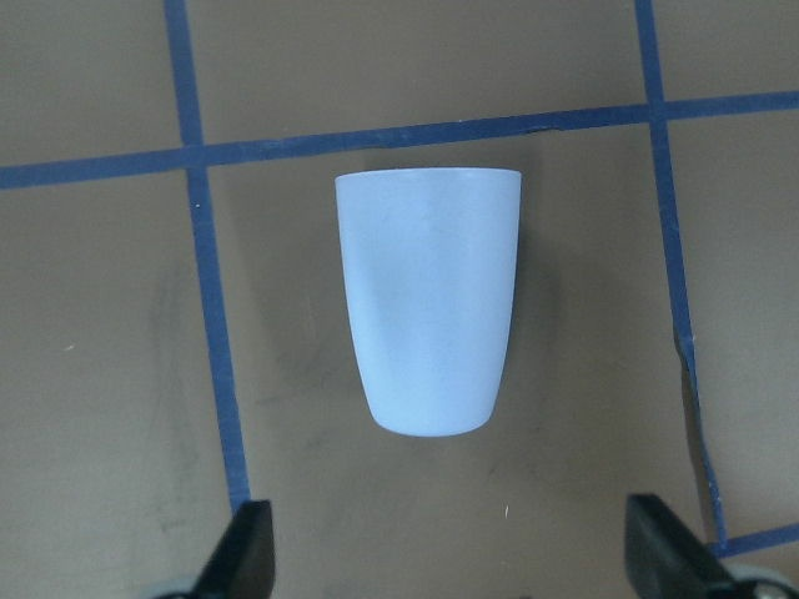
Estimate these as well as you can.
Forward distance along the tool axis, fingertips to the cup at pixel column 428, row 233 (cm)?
6.2 cm or so.
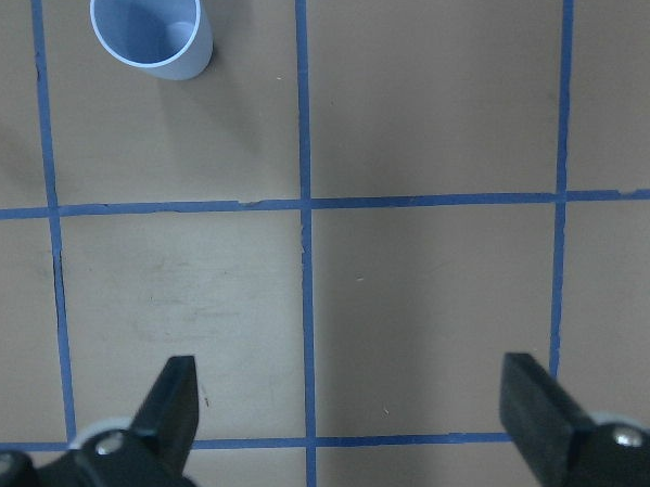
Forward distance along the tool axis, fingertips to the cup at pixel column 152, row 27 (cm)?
32.3 cm or so.
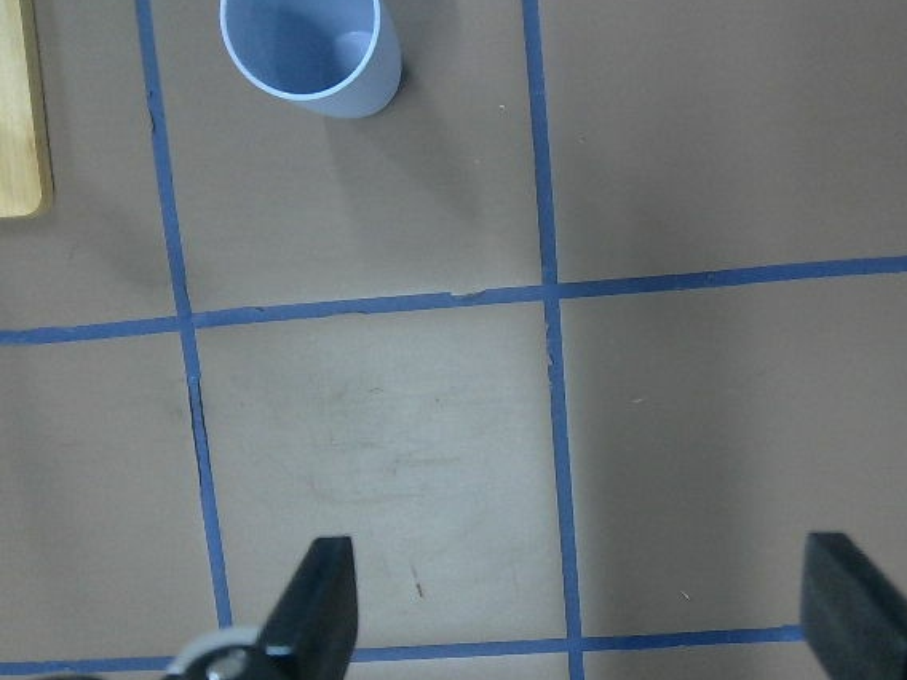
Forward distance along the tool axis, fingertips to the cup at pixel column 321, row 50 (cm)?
33.3 cm or so.
